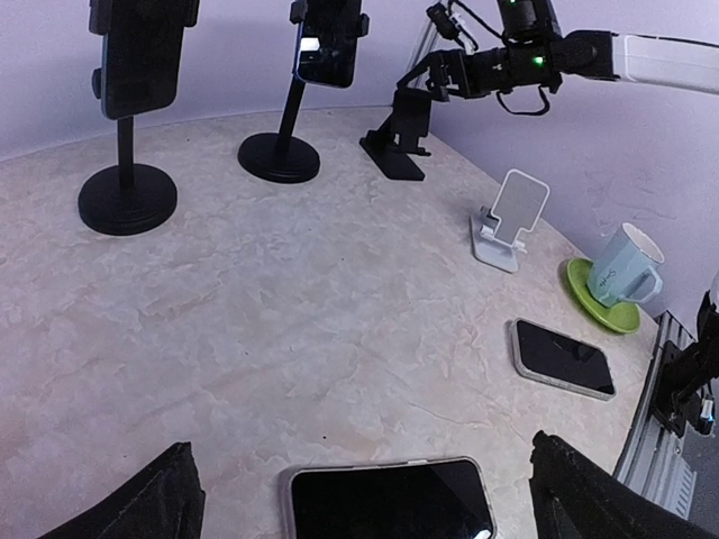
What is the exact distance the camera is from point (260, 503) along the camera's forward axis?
0.725 ft

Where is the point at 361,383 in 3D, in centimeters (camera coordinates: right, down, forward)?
(0.0, 9.2, 31.5)

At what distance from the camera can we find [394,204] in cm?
52.7

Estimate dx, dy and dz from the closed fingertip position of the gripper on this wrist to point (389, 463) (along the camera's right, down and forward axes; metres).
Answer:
(0.020, 0.092, 0.176)

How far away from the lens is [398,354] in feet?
1.143

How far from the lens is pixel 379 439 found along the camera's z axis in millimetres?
282

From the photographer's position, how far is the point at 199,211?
399 millimetres

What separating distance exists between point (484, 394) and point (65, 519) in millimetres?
350

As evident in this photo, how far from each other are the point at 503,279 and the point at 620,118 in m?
0.405

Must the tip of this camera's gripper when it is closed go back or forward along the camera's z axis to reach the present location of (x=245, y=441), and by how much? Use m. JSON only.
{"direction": "forward", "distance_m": 0.155}

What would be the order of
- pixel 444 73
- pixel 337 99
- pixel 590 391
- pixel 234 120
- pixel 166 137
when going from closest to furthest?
pixel 590 391, pixel 444 73, pixel 166 137, pixel 234 120, pixel 337 99

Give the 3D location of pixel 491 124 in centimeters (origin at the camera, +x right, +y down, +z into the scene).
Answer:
(27.1, -30.3, 75.6)

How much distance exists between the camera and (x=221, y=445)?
24.1 centimetres

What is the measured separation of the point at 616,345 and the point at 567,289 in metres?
0.110

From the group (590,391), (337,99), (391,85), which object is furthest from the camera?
(391,85)

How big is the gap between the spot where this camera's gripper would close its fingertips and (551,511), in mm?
50

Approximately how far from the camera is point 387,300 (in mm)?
392

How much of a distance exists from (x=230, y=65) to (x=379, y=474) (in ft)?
1.921

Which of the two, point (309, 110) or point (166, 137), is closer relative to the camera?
point (166, 137)

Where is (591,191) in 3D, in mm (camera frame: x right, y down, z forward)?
(435, -148, 653)

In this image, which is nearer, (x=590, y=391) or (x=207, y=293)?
(x=207, y=293)

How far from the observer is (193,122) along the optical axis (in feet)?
1.745

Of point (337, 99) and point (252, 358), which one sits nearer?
point (252, 358)

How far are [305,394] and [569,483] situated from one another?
24.1cm

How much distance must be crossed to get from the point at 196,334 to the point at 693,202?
763mm

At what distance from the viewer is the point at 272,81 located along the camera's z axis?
61.8 cm

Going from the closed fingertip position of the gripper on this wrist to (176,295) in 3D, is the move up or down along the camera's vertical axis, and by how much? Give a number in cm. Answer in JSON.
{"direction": "up", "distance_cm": 2.8}
